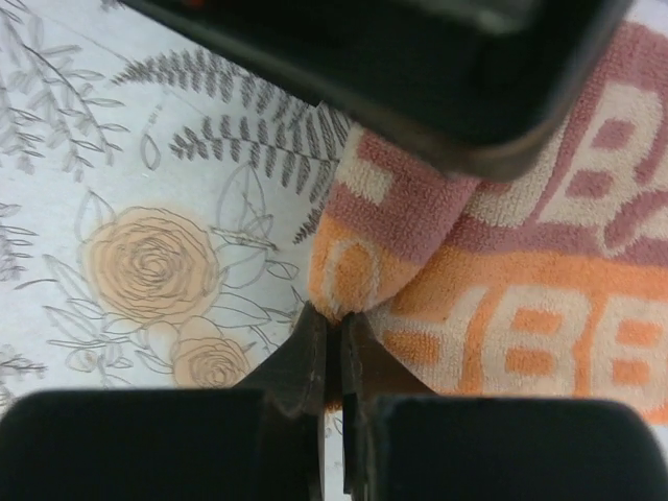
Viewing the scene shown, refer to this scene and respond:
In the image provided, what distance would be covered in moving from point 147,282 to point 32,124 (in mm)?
54

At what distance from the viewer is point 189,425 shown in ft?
0.108

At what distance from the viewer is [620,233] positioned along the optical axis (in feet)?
0.466

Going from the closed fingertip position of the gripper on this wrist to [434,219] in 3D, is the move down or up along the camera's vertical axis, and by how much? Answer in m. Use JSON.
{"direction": "up", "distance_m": 0.028}

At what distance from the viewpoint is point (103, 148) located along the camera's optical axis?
0.418 feet

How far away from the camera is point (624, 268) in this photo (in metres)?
0.147

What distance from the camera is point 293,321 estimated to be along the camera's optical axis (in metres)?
0.155

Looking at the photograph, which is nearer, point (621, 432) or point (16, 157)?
point (621, 432)

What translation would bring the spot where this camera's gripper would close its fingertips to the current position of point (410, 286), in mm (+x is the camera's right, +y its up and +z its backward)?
(23, 8, 8)

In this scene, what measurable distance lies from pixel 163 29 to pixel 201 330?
0.297 feet

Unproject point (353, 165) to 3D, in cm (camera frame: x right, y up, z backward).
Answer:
(0.5, 2.4, -12.8)

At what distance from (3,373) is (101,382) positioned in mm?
30

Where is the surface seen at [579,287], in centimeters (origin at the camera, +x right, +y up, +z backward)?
(8.1, -1.2, -14.7)

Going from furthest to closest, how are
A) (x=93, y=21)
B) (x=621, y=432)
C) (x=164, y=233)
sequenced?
(x=164, y=233) → (x=93, y=21) → (x=621, y=432)

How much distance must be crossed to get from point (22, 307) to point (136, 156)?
0.201 ft

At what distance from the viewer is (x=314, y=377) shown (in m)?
0.086

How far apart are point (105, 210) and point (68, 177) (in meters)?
0.013

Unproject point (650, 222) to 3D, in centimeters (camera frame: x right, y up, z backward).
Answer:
(10.1, 0.9, -14.2)

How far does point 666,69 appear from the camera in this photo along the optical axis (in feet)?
0.420

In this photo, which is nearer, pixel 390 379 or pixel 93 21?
pixel 390 379

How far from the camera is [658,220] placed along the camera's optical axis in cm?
14.2

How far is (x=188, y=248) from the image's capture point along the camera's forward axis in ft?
0.462

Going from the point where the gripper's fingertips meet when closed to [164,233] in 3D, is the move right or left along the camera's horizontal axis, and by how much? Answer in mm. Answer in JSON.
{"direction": "left", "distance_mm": 52}

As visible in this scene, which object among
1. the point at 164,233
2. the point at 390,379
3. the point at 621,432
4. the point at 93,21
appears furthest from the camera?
the point at 164,233

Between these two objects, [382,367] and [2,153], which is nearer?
[382,367]

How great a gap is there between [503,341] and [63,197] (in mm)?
143

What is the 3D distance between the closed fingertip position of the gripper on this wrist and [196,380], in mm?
56
